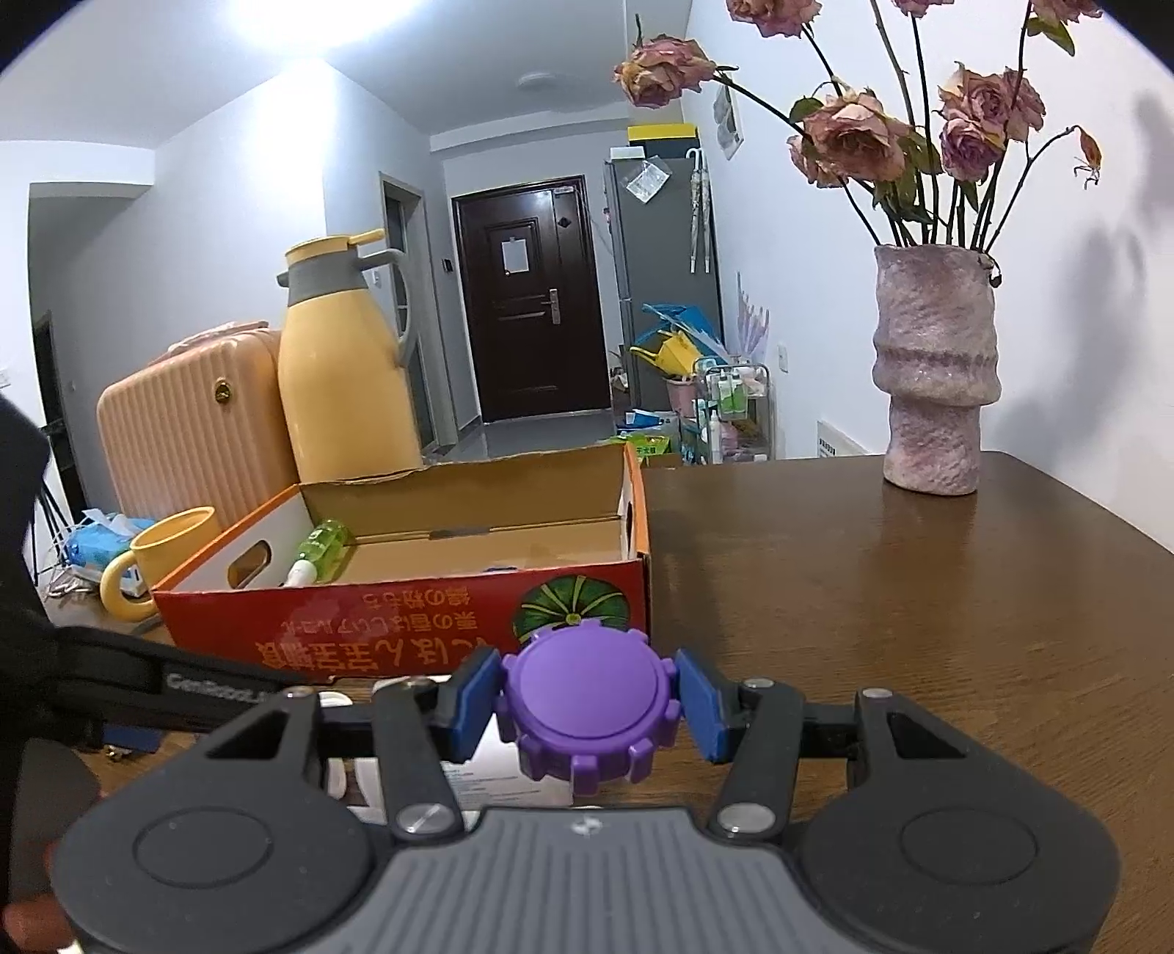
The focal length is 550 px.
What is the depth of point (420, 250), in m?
3.69
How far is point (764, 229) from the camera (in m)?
1.66
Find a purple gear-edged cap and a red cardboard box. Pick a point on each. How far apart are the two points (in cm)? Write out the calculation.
Purple gear-edged cap: pixel (588, 707), depth ≈ 12.6 cm
Red cardboard box: pixel (462, 558), depth ≈ 45.0 cm
Gap in the image plane ≈ 10.8 cm
Depth gap = 45.0 - 12.6 = 32.4 cm
Total distance = √(gap in the image plane² + depth gap²) = √(10.8² + 32.4²) = 34.2 cm
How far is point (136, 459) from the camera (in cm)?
50.3
